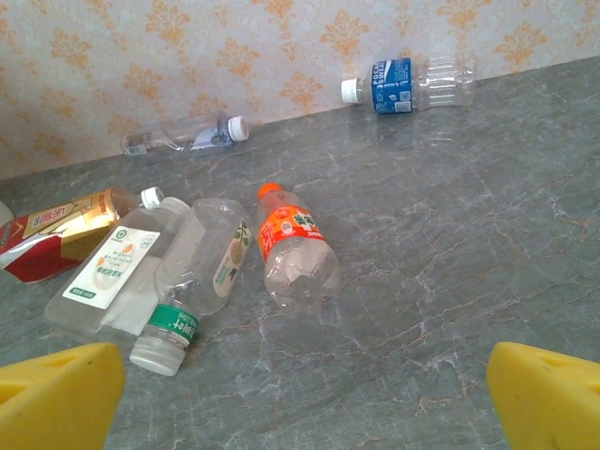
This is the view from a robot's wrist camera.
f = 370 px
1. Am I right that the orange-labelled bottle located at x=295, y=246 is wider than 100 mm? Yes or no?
no
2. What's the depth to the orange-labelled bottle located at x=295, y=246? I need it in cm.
I'd say 30.3 cm.
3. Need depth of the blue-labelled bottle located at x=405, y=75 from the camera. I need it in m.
Maybe 0.436 m.
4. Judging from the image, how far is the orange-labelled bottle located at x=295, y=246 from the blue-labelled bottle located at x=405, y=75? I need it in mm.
approx 268 mm
